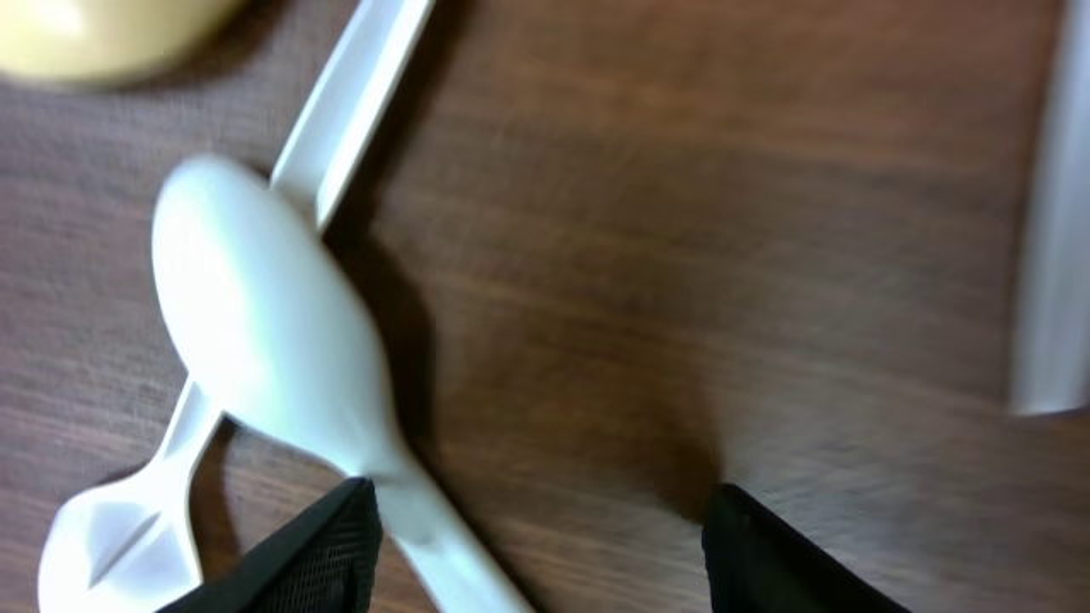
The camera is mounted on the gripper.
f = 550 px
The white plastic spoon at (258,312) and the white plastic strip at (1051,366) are 4.9 inches apart.
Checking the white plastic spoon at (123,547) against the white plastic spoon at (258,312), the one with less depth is the white plastic spoon at (258,312).
